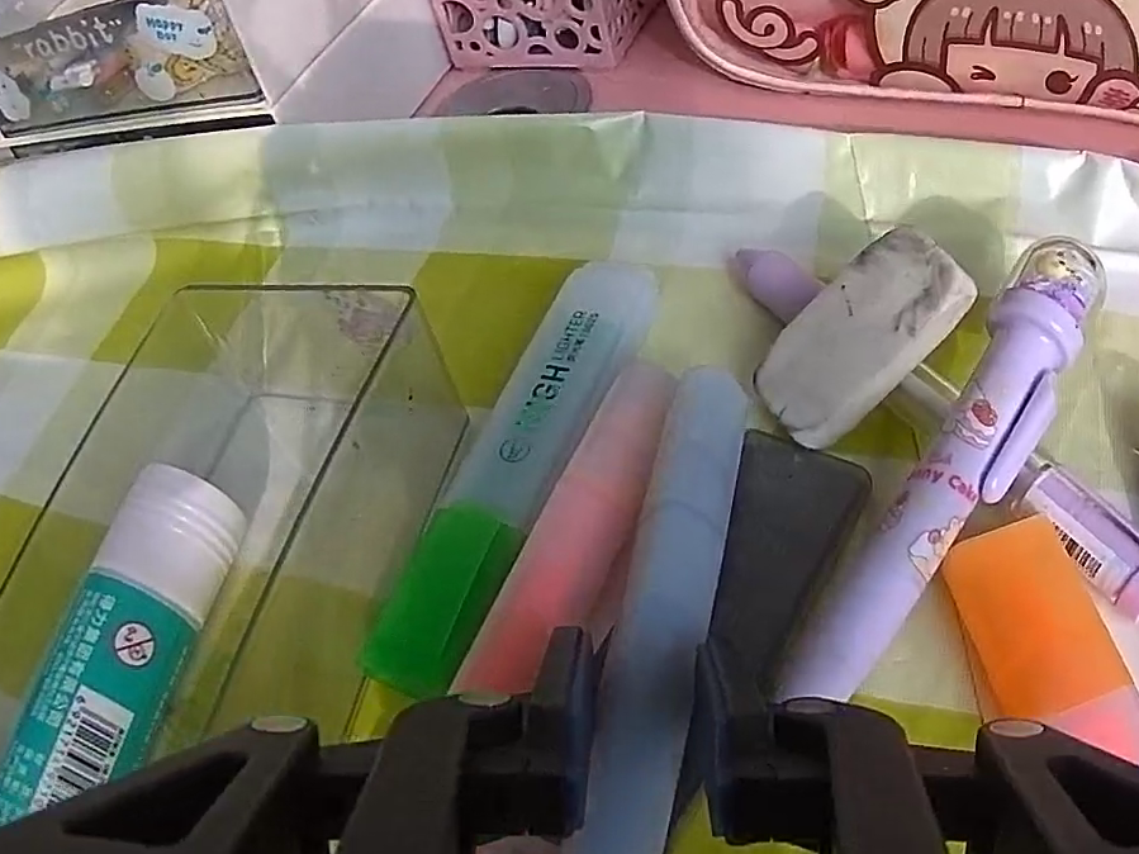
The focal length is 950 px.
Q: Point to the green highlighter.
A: column 479, row 536
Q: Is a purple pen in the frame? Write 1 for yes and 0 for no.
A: 1
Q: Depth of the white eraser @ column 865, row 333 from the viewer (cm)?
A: Roughly 19.2 cm.
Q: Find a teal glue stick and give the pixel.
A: column 124, row 637
